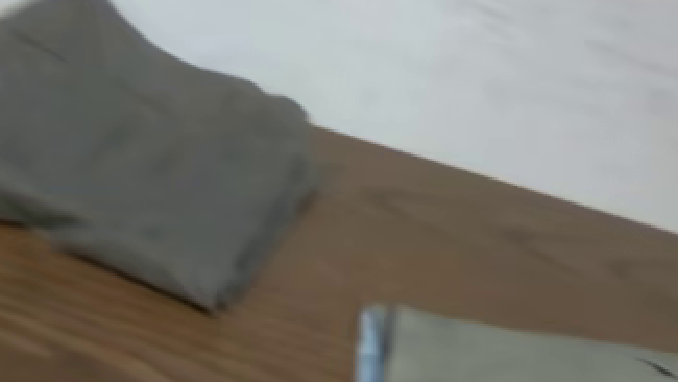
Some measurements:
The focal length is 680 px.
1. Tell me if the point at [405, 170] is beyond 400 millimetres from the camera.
yes
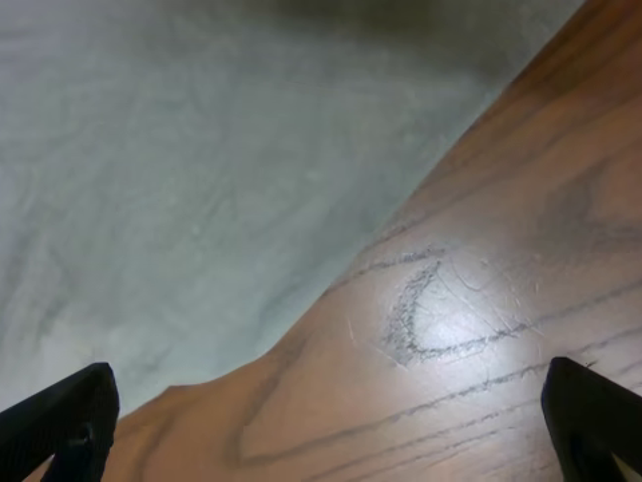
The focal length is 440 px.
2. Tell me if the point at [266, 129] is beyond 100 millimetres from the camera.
yes
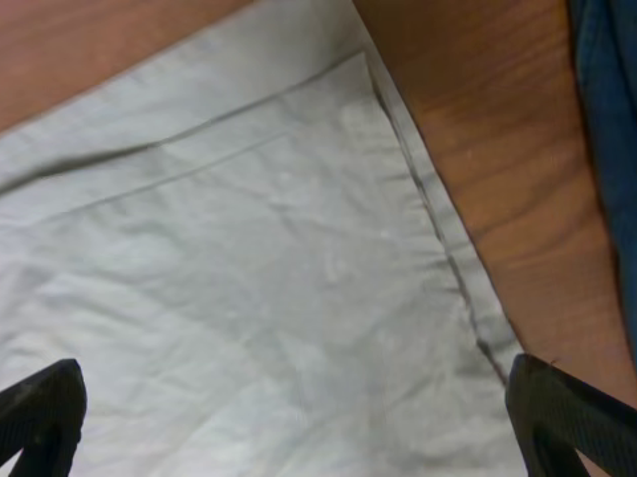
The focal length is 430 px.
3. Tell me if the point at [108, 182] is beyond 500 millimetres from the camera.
no
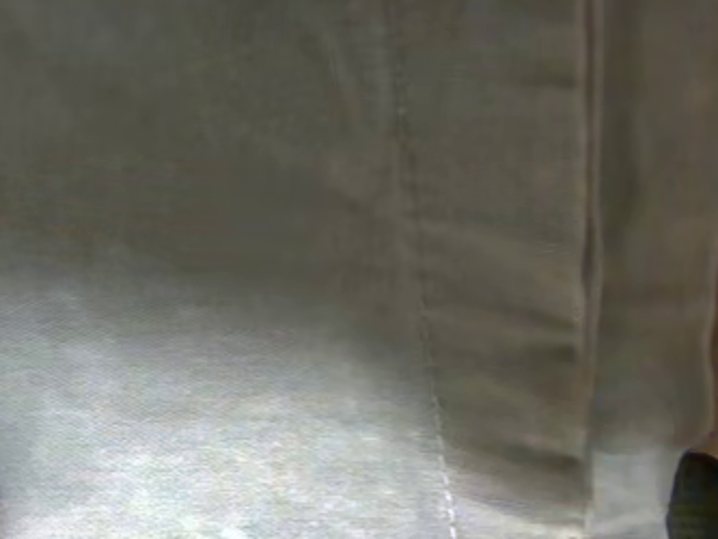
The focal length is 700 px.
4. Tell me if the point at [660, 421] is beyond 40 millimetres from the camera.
yes
